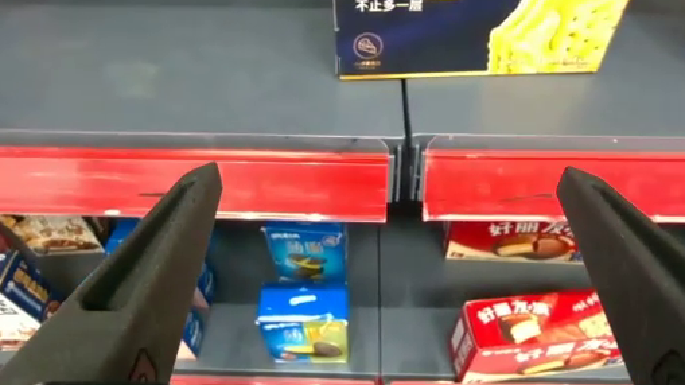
[request] The point at (450, 322) vs the dark blue cracker box at (485, 11): is the first one farther from the camera?
Options: No | Yes
[reply] Yes
[request] Distance, the dark blue cracker box at (485, 11) to the point at (450, 322)?
Options: 91.2 cm | 44.7 cm
[reply] 44.7 cm
[request] Let me know the depth of the point at (299, 357).
Options: 53.6 cm | 102.1 cm
[reply] 53.6 cm
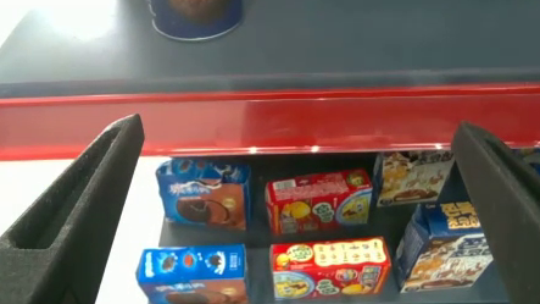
[request] The point at (369, 39) vs the point at (221, 173): is the first one farther from the camera?
Options: Yes | No
[reply] No
[request] Distance, the point at (463, 277) to the point at (380, 119)?
Options: 39.1 cm | 22.7 cm | 13.1 cm | 7.6 cm
[reply] 39.1 cm
[request] Let me know the depth of the point at (61, 147).
Options: 24.4 cm | 50.9 cm
[reply] 24.4 cm
